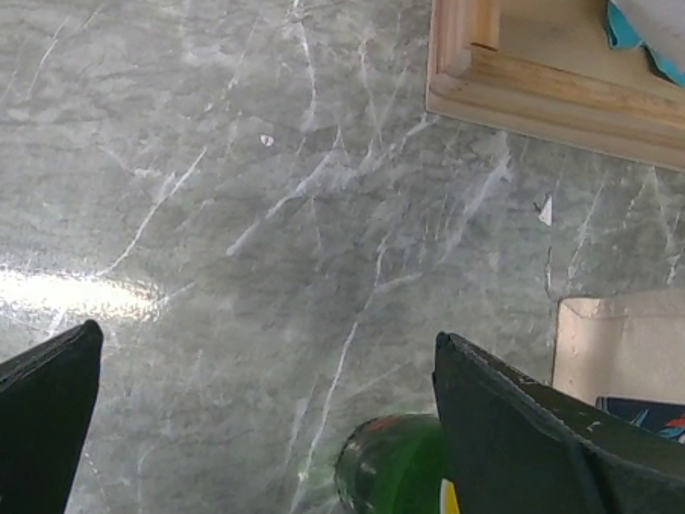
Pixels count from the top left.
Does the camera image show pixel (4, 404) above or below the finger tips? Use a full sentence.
In the camera image, pixel (4, 404) is below the finger tips.
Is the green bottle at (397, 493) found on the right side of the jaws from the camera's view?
Yes.
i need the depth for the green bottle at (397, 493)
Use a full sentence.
The camera is separated from the green bottle at (397, 493) by 233 mm.
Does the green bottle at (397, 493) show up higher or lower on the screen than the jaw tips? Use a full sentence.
In the image, the green bottle at (397, 493) appears lower than the jaw tips.
